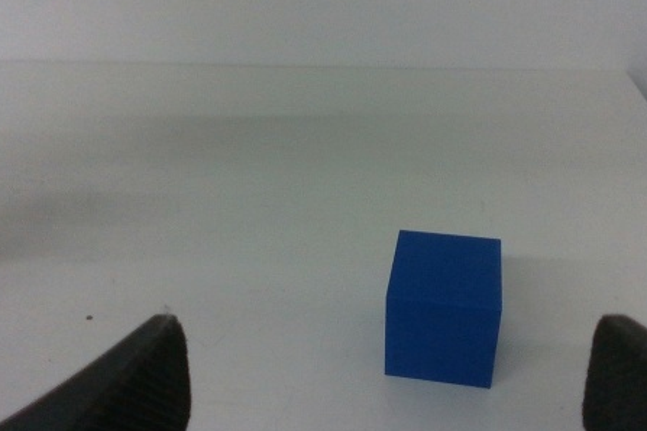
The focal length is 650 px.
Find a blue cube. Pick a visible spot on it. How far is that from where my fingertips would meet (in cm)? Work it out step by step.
Where the fingertips would meet: pixel (390, 363), depth ≈ 11.9 cm
Blue cube: pixel (443, 310), depth ≈ 27.8 cm
Forward = object depth − fingertip depth = 27.8 − 11.9 = 15.9 cm
Right of the fingertips ≈ 3.2 cm
Down from the fingertips ≈ 2.0 cm
Straight-line distance = √(forward² + right² + down²) = √(15.9² + 3.2² + 2.0²) = 16.3 cm
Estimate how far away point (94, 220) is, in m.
0.42
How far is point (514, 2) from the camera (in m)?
0.59
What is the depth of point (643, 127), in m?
0.53
